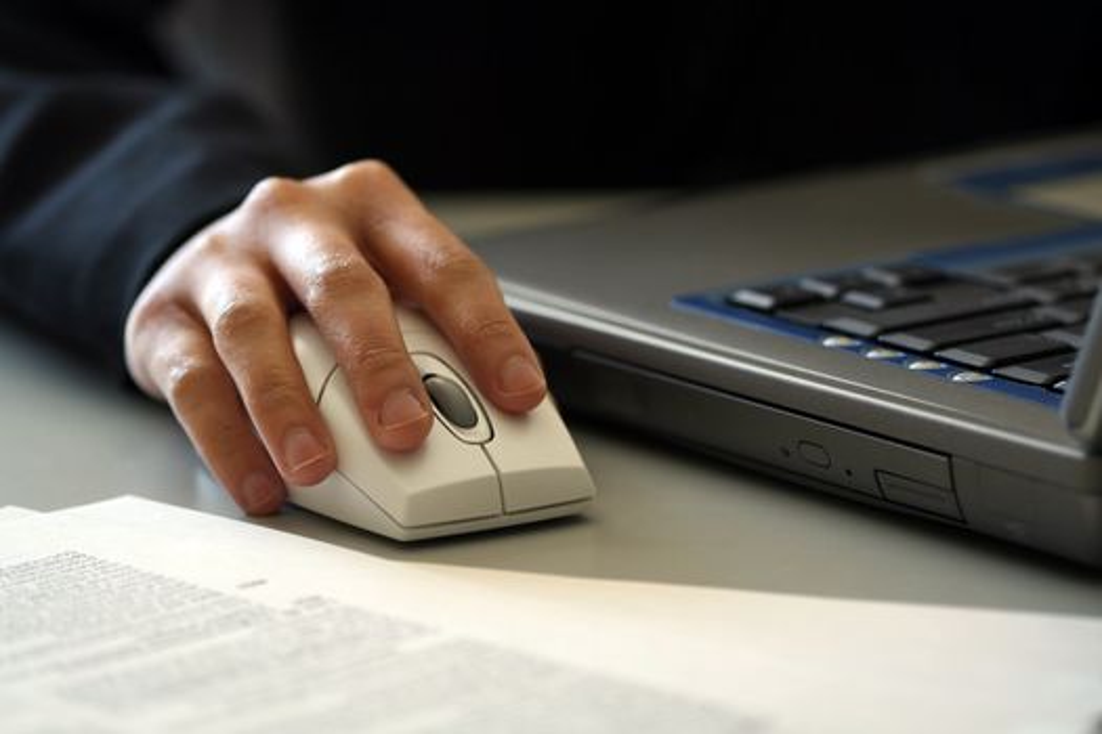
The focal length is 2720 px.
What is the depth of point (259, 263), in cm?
76.2
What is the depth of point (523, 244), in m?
0.864
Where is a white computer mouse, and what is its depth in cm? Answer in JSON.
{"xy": [452, 454], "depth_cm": 69.8}
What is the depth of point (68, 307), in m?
0.865
